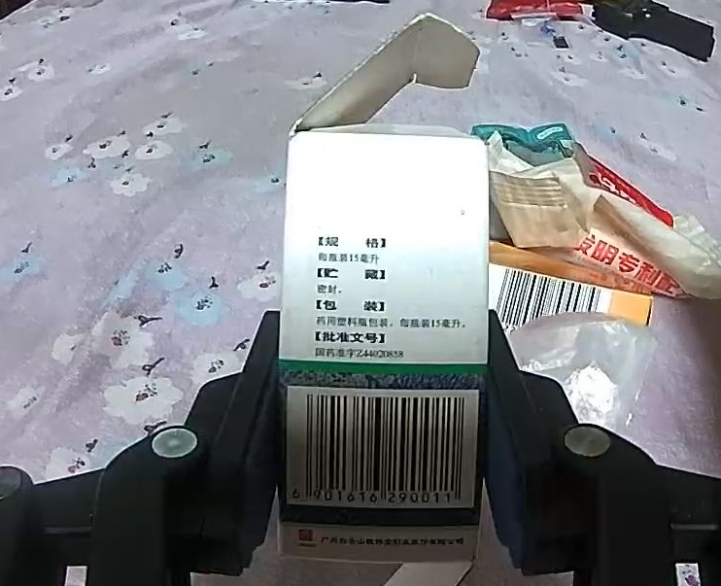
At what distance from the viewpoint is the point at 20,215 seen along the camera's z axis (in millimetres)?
278

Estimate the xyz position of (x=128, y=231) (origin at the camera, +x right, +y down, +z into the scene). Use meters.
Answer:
(-0.111, -0.026, 0.271)

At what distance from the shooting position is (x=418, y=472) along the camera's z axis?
0.302 feet

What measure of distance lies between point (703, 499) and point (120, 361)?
20.1 centimetres

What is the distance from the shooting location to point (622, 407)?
15.7 cm

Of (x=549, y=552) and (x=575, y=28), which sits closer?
(x=549, y=552)

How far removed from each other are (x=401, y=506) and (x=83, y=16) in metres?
0.580

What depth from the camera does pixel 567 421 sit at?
3.37 inches

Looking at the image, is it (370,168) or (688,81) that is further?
(688,81)

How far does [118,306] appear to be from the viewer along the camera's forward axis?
236 mm

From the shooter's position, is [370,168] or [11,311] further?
[11,311]

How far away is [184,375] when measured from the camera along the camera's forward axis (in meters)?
0.213

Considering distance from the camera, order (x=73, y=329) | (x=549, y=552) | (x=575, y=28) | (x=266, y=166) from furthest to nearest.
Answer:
(x=575, y=28)
(x=266, y=166)
(x=73, y=329)
(x=549, y=552)

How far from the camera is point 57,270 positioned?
0.250m

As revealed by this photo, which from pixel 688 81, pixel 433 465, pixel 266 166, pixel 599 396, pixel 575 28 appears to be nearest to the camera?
pixel 433 465

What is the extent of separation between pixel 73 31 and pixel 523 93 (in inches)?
15.89

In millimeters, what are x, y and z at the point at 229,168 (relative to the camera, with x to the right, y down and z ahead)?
(-70, -65, 307)

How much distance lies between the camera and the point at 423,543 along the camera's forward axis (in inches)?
3.66

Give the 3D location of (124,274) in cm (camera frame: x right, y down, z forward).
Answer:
(-10.4, -0.5, 25.0)

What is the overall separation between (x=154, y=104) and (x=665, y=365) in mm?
332

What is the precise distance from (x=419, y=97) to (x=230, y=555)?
1.101 feet

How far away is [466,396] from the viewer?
0.302 ft

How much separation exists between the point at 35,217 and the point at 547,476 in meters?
0.286
